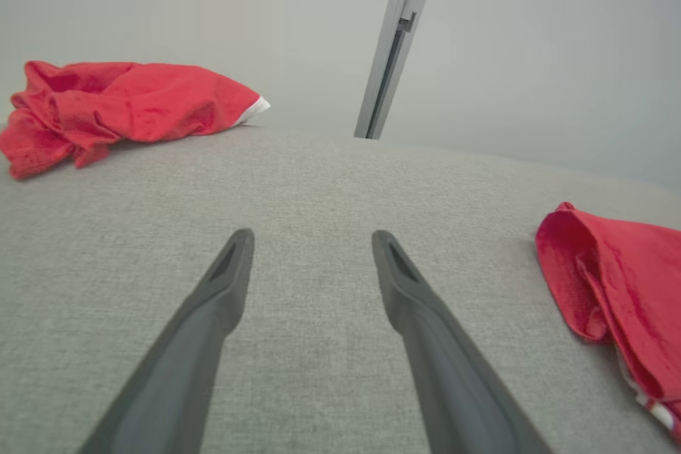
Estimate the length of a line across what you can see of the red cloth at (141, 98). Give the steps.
Physical size ≈ 21.6 cm
Edges: (8, 123), (233, 81)
Size in the image = √((233 - 8)² + (123 - 81)²) = 229 px
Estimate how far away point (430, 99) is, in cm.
68.2
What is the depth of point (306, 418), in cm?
13.7
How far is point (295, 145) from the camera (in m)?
0.355
